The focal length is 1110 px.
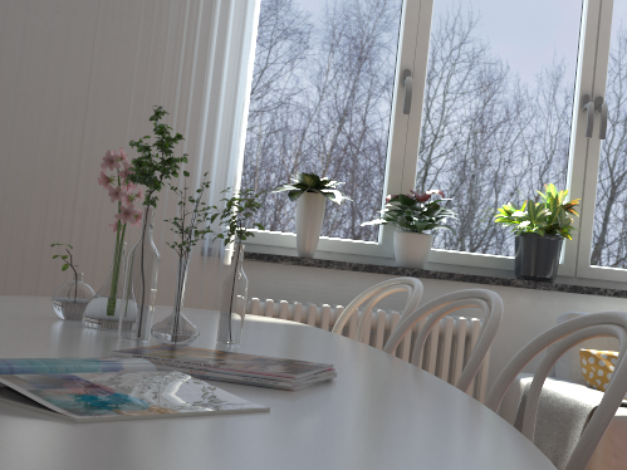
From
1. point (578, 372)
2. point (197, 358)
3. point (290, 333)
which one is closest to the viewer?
point (197, 358)

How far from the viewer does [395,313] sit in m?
3.91

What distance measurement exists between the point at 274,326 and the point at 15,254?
1508mm

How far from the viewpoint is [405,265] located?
4.19 m

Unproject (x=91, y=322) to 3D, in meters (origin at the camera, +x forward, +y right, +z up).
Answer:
(2.14, -0.42, -0.16)

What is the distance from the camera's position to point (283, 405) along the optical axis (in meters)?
1.35

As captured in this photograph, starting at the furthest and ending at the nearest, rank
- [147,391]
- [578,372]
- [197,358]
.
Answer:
1. [578,372]
2. [197,358]
3. [147,391]

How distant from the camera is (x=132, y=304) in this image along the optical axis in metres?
1.98

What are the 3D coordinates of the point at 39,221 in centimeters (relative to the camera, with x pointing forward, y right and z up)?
(389, -93, 5)

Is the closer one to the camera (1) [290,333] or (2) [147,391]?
(2) [147,391]

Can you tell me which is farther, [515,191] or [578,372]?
[515,191]

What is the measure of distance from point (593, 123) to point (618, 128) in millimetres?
135

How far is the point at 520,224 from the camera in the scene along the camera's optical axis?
4188mm

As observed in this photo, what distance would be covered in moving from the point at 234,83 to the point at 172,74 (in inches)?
8.5

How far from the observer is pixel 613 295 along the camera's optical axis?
4226 mm

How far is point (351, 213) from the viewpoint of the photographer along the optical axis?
14.4 ft

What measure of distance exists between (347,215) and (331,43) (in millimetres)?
680

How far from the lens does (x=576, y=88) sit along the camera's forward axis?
14.7 ft

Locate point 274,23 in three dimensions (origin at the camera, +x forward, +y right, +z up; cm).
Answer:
(433, -15, 82)

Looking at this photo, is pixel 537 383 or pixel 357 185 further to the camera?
pixel 357 185

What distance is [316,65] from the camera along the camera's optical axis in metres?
4.36

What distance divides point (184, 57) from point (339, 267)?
0.93 meters

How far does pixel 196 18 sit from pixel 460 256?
1.38 meters
